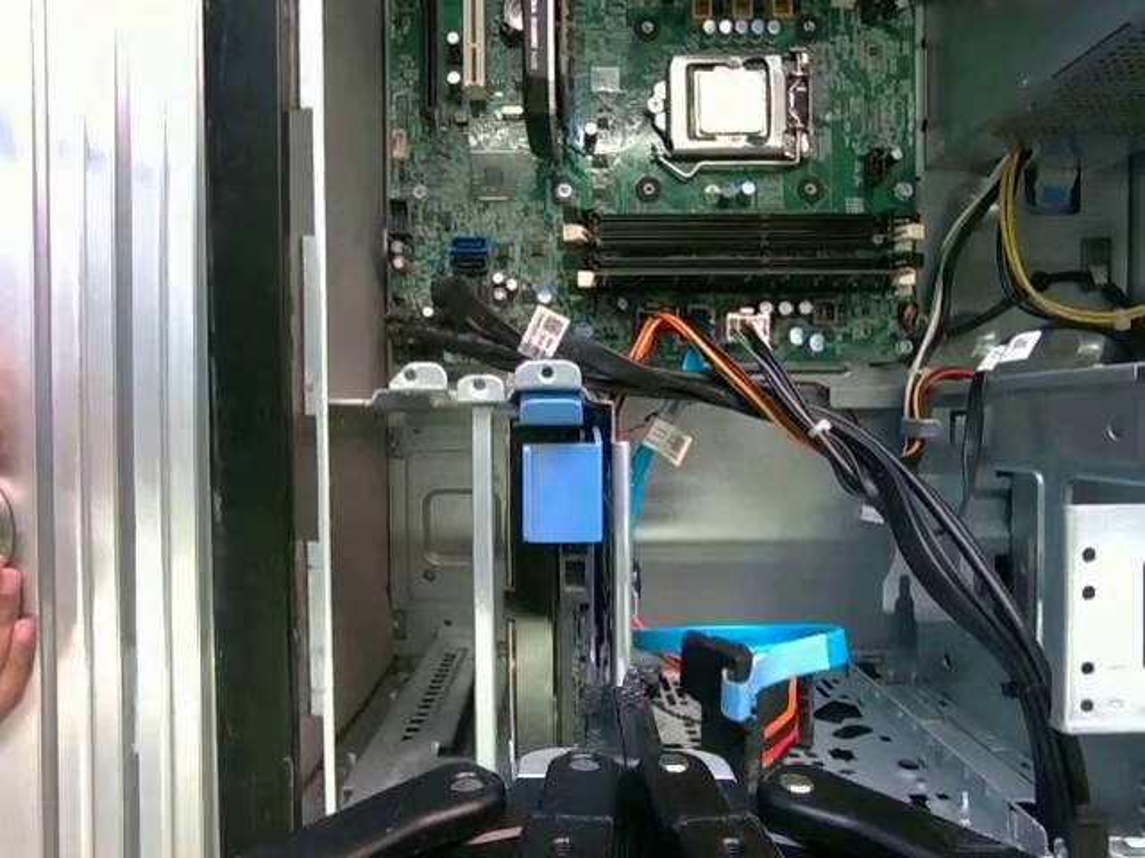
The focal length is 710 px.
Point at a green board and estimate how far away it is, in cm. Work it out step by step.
Pixel: (467, 174)
Endpoints: (390, 184), (913, 184)
Apparent span = 913 − 390 = 523 px
Real span ≈ 24.0 cm
Depth = focal length × real span ÷ apparent span = 710 × 24.0 ÷ 523 = 32.6 cm
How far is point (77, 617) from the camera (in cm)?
34.8
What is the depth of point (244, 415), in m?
0.169
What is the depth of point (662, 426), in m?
0.290
